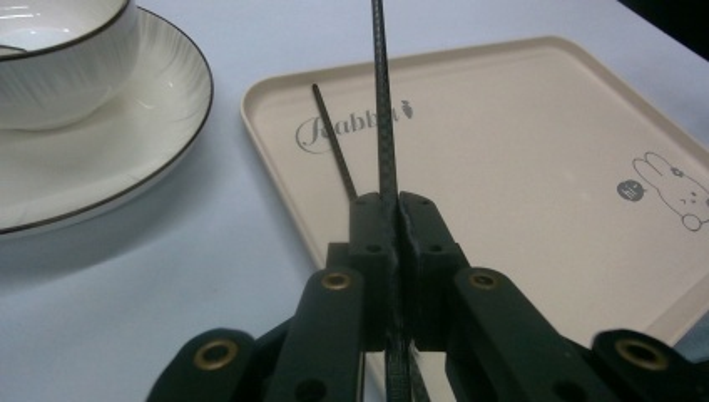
If I'm looking through this camera, how far away is the beige rabbit-print tray at [519, 151]?
Answer: 28.6 centimetres
Give me the range from the camera to the white bowl at [67, 67].
Answer: 15.4 centimetres
depth of the white plate at [126, 143]
Answer: 20.6 centimetres
If I drew a straight line from the beige rabbit-print tray at [519, 151] to the white plate at [126, 143], how long would it be?
Answer: 27.3 centimetres
I'm trying to tell which is farther from the camera, the point at [320, 71] or the point at [188, 231].
Answer: The point at [320, 71]
What is the distance between the camera and the point at [137, 334]?
Answer: 15.9 centimetres
How far away from the viewer does the point at [415, 42] sit?
Answer: 34.3 centimetres
